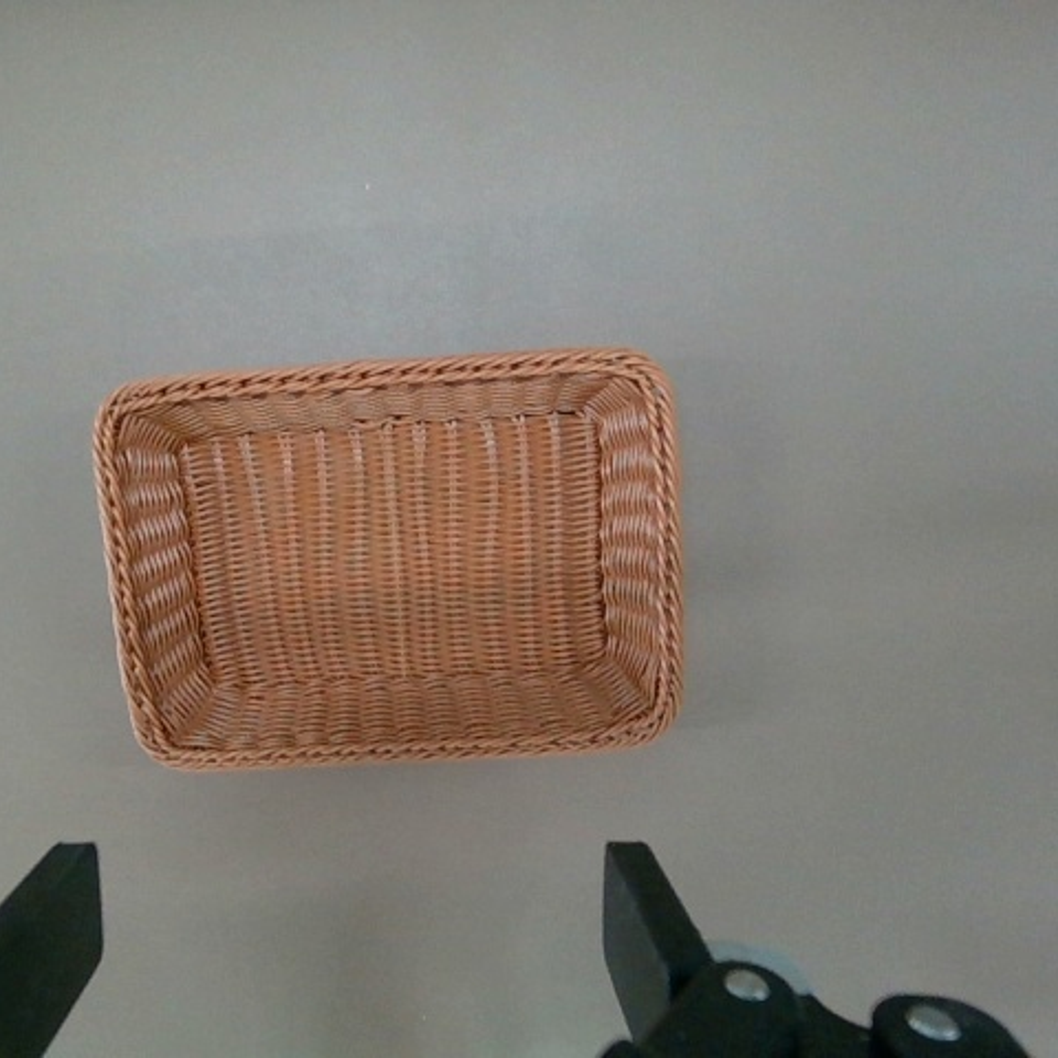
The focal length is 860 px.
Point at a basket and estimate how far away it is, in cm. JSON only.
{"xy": [389, 560], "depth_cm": 57.1}
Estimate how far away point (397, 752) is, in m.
0.53
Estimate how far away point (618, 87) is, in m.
0.52
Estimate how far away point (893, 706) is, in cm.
57.4
